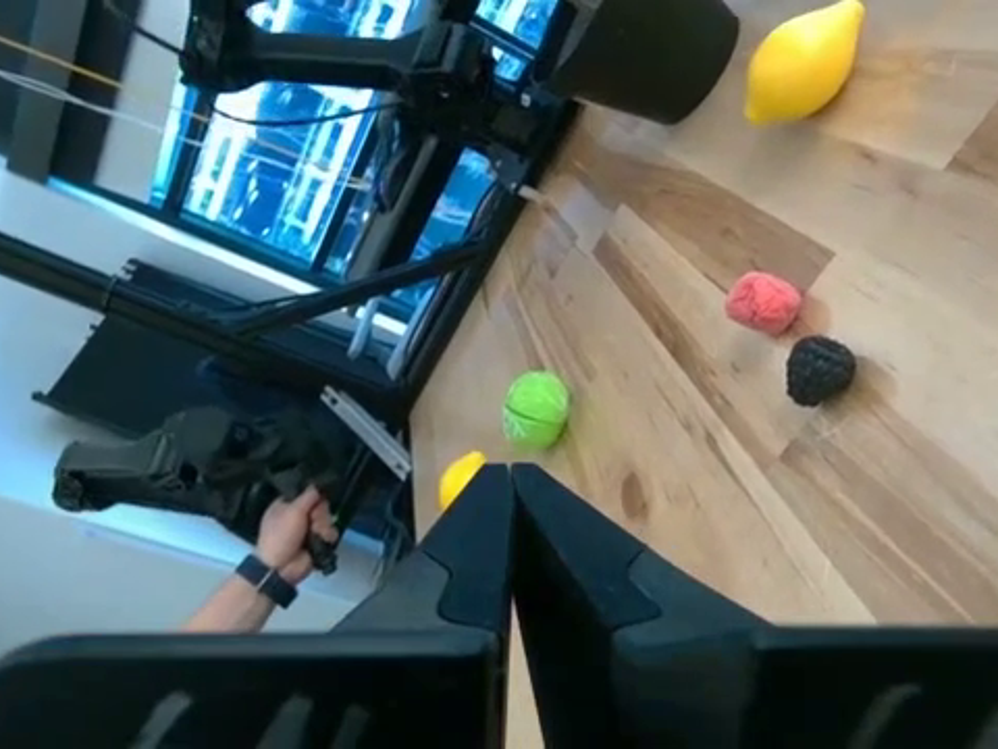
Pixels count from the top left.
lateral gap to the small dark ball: Right: 12.8 cm.
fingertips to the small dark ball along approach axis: 14.3 cm.
